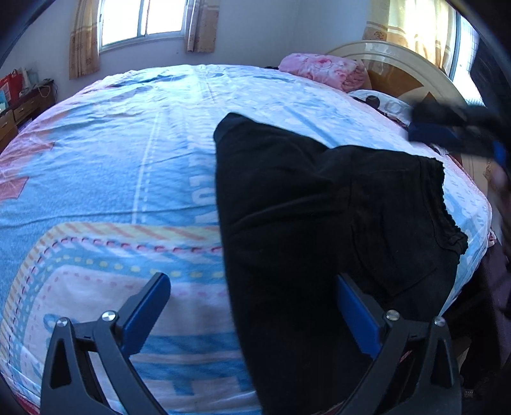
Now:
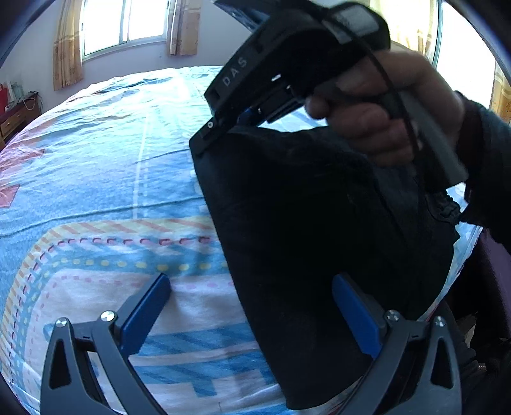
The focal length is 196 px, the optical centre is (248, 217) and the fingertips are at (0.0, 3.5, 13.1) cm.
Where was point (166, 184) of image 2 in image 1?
[166, 191]
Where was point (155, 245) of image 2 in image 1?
[150, 251]
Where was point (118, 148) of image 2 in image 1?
[124, 149]
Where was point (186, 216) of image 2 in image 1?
[182, 225]
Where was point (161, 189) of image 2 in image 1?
[161, 196]
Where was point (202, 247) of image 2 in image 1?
[194, 257]
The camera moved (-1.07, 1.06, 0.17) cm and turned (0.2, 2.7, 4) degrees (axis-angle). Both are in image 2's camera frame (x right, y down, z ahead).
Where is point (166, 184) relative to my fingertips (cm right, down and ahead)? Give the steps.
Match in image 1: (166, 191)
Lens distortion: small
With the camera's turn undone = (166, 191) rotated by (-0.2, -2.7, -4) degrees = (153, 197)
Disparity in x = 153 - 166 = -13 px
Pixels from centre = 153 - 248 = -95 px
Depth = (focal length * move right - pixels from centre * move ahead) / disparity = (196 * (-1.07) - (-95) * 0.17) / (-13) = (-209.72 - (-16.15)) / (-13) = -193.57 / (-13) = 14.9 cm
Right of the camera: about -6.8 cm
Down from the camera: about -2.7 cm
From the fingertips = (right, down, depth) - fingertips = (-6.8, -2.7, 14.9) - (0.0, 3.5, 13.1) = (-6.8, -6.2, 1.8) cm
Between the fingers? no
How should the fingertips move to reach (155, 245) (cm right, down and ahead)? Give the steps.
Match in image 1: (150, 251)
Lens distortion: too large to triangulate
Depth: about 11.6 cm
Right of the camera: about -6.1 cm
Down from the camera: about 1.8 cm
From the fingertips = (right, down, depth) - fingertips = (-6.1, 1.8, 11.6) - (0.0, 3.5, 13.1) = (-6.1, -1.7, -1.5) cm
Between the fingers? no
